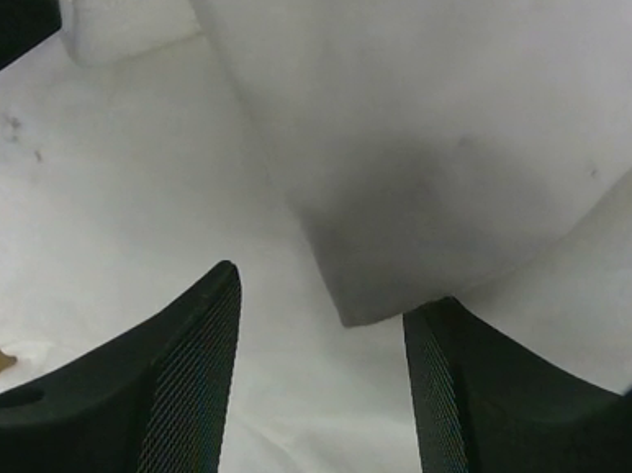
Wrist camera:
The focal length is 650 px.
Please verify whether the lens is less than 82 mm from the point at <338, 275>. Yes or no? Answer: No.
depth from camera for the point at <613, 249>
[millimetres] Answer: Around 136 mm.
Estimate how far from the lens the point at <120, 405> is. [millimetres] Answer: Around 75 mm.
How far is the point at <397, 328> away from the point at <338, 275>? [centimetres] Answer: Around 5.1 cm.
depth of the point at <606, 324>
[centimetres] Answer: Around 14.6 cm.
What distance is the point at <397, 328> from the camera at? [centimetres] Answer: Around 17.0 cm.
